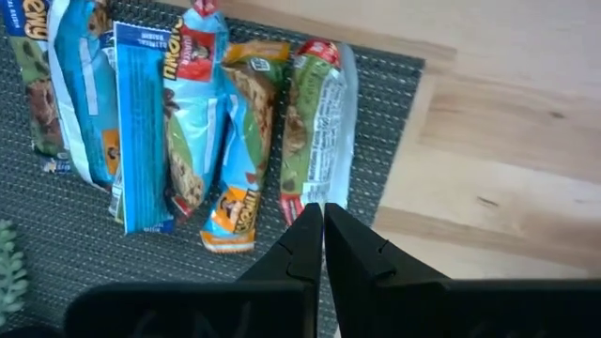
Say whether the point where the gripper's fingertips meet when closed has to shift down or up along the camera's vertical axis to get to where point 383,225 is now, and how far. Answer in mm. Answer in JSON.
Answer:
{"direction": "down", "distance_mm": 21}

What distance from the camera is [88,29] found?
163mm

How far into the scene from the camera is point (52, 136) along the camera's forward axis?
18.8 centimetres

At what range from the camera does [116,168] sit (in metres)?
0.189

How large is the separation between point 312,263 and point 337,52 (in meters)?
0.115

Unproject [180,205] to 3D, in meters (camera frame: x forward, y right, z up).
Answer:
(0.201, -0.078, -0.026)

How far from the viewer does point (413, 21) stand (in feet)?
0.529

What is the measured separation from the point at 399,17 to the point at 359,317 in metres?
0.152

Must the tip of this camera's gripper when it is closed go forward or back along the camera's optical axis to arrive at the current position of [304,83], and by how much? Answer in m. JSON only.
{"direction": "forward", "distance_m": 0.046}

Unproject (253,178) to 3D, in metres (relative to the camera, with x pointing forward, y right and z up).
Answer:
(0.176, -0.026, -0.008)

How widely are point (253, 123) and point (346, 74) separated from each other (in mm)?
56

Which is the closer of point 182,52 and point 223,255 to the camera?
point 182,52

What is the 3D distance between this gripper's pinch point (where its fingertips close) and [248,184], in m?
0.080

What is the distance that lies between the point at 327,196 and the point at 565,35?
0.489ft

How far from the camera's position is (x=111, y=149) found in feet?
0.611

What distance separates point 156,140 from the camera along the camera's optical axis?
183 mm

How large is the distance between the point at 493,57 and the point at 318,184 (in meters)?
0.116

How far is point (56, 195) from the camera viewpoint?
23.0 cm

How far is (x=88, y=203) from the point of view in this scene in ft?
0.748

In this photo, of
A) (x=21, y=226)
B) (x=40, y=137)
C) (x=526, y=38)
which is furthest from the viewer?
(x=21, y=226)

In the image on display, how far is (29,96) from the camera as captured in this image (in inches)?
7.35

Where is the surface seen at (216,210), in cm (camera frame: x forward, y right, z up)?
(18.9, -5.1, -2.8)

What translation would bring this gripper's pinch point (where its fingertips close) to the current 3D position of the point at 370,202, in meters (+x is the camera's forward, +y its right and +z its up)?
(0.087, 0.036, -0.005)

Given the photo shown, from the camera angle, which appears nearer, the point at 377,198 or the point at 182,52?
the point at 182,52

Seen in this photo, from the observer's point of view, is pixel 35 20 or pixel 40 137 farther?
pixel 40 137

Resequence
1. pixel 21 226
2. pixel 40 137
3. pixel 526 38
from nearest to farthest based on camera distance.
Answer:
pixel 526 38
pixel 40 137
pixel 21 226
